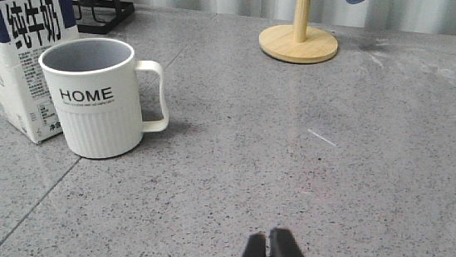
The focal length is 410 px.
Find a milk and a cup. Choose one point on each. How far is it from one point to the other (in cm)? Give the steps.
Milk: pixel (32, 52), depth ≈ 39.3 cm
Cup: pixel (94, 97), depth ≈ 37.1 cm
Offset across the image ≈ 8.1 cm
Depth offset = 39.3 − 37.1 = 2.2 cm
Total distance = √(offset across the image² + depth offset²) = √(8.1² + 2.2²) = 8.4 cm
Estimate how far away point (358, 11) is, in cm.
77.8
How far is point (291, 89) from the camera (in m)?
0.548
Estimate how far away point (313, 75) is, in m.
0.585
